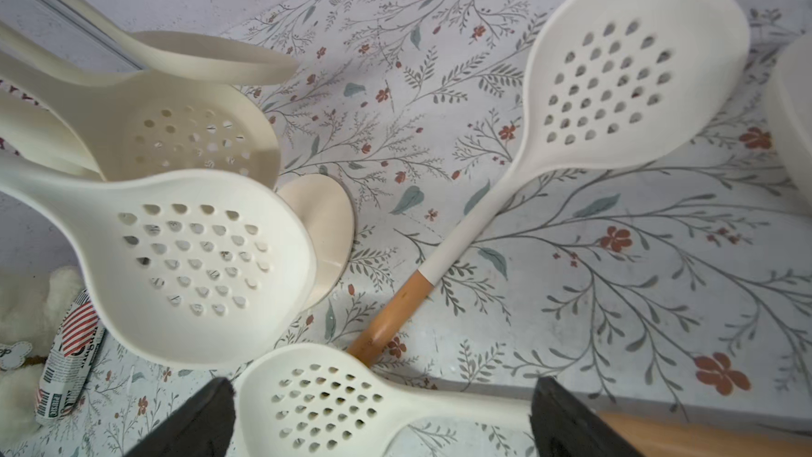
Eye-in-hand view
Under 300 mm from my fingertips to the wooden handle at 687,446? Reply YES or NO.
YES
